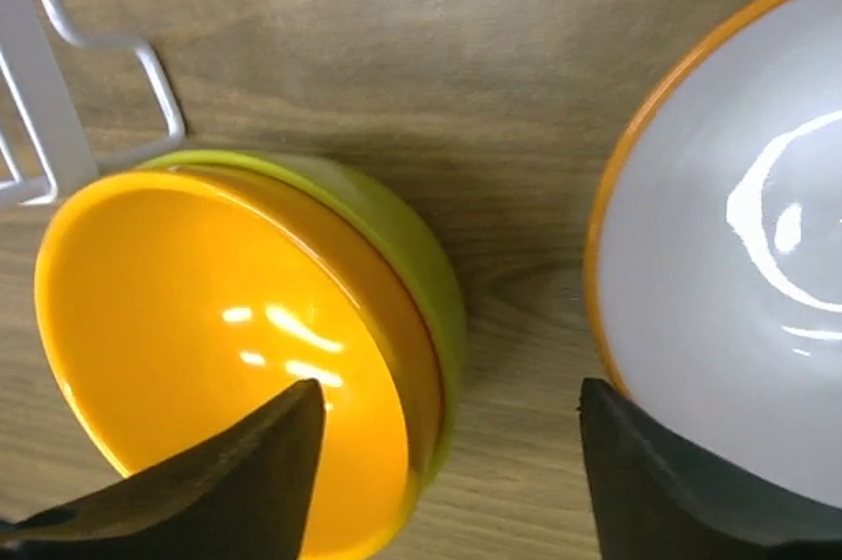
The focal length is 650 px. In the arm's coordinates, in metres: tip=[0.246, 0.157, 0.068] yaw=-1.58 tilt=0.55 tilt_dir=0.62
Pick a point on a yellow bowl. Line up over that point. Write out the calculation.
Yellow bowl: at (198, 290)
Going straight down, the gripper lands at: (449, 396)
Gap right in the picture ≈ -0.088 m
Gap up in the picture ≈ 0.007 m
Picture right, in the arm's axes = (cos(yaw), sin(yaw)) = (cos(-1.58), sin(-1.58)) = (-0.009, -1.000)
Picture up, in the arm's axes = (-sin(yaw), cos(yaw)) = (1.000, -0.009)
Move = gap right · picture right + gap up · picture up = -0.088 · (-0.009, -1.000) + 0.007 · (1.000, -0.009) = (0.008, 0.088) m
New position = tip + move = (0.246, 0.157) + (0.008, 0.088) = (0.254, 0.245) m
Distance to move = √(0.008² + 0.088²) = 0.088 m
Lined up to begin with (within 0.02 m)? 0.088 ≥ 0.02, so no
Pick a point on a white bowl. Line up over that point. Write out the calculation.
White bowl: at (791, 262)
Going straight down, the gripper lands at: (449, 396)
Gap right in the picture ≈ 0.072 m
Gap up in the picture ≈ 0.025 m
Picture right, in the arm's axes = (cos(yaw), sin(yaw)) = (cos(-1.58), sin(-1.58)) = (-0.009, -1.000)
Picture up, in the arm's axes = (-sin(yaw), cos(yaw)) = (1.000, -0.009)
Move = gap right · picture right + gap up · picture up = 0.072 · (-0.009, -1.000) + 0.025 · (1.000, -0.009) = (0.024, -0.072) m
New position = tip + move = (0.246, 0.157) + (0.024, -0.072) = (0.270, 0.085) m
Distance to move = √(0.024² + (-0.072)²) = 0.076 m
Lined up to begin with (within 0.02 m)? 0.076 ≥ 0.02, so no
